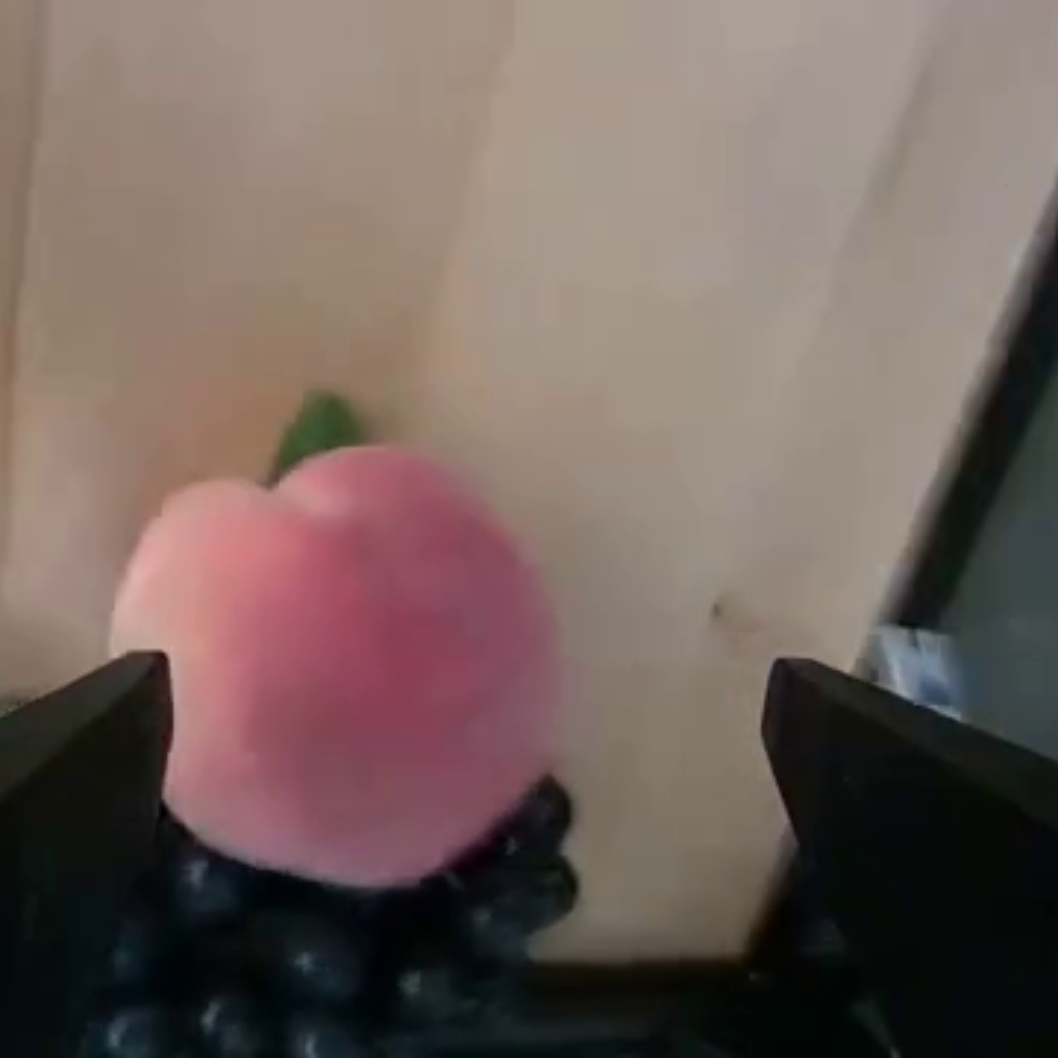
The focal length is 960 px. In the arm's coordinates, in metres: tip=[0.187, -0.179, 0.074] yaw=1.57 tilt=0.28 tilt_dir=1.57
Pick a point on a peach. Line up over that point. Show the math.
Peach: pixel (336, 662)
Spot straight below the gripper: (355, 520)
Offset right in the picture: about -0.007 m
Offset up in the picture: about -0.021 m
Picture right, in the arm's axes = (cos(yaw), sin(yaw)) = (cos(1.57), sin(1.57)) = (0.001, 1.000)
Picture up, in the arm's axes = (-sin(yaw), cos(yaw)) = (-1.000, 0.001)
Move = offset right * picture right + offset up * picture up = -0.007 * (0.001, 1.000) + (-0.021) * (-1.000, 0.001) = (0.021, -0.007) m
Target = tip + move = (0.187, -0.179) + (0.021, -0.007) = (0.208, -0.186) m
Distance to move = sqrt(0.021^2 + (-0.007)^2) = 0.022 m
Lined up to begin with (within 0.02 m)? 0.022 >= 0.02, so no
